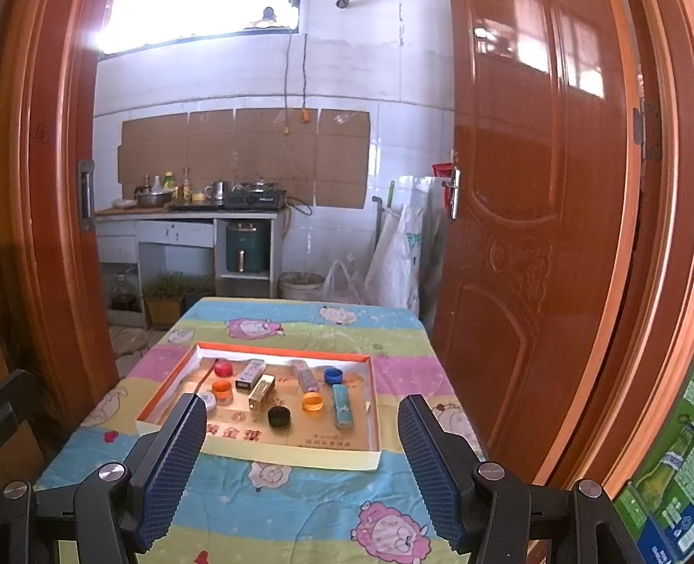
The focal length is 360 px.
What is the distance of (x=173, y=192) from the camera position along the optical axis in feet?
6.399

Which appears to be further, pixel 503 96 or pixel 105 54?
pixel 105 54

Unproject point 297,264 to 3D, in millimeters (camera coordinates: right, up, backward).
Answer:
(-328, 114, -2366)

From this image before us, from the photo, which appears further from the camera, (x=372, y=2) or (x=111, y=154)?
(x=111, y=154)

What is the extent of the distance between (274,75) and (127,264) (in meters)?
1.568

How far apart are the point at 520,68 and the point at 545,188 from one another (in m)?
0.321

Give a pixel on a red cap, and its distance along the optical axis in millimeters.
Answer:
[223,368], 533 millimeters

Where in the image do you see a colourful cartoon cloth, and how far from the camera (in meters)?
[300,535], 0.278 meters

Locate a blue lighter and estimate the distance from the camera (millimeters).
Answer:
(342, 406), 469 millimeters

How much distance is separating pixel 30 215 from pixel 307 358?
18.19 inches

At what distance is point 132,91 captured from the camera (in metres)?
2.025

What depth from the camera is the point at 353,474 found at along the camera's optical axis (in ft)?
1.198

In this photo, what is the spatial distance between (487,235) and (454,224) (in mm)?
263

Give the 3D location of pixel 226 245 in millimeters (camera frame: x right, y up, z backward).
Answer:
(-690, 218, -1972)

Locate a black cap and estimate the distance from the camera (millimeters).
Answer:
(278,416), 434 millimeters

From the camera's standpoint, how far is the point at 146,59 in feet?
6.450

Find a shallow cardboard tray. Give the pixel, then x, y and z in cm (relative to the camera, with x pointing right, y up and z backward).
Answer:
(373, 414), at (3.8, -17.6, -45.8)

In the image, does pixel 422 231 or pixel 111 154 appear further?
pixel 111 154

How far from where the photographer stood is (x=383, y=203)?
7.688ft

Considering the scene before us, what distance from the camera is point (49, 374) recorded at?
32.6 cm

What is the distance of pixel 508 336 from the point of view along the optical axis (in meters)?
0.824

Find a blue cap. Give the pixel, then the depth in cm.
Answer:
(332, 374), 55.8 cm

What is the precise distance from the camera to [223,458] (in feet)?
1.198
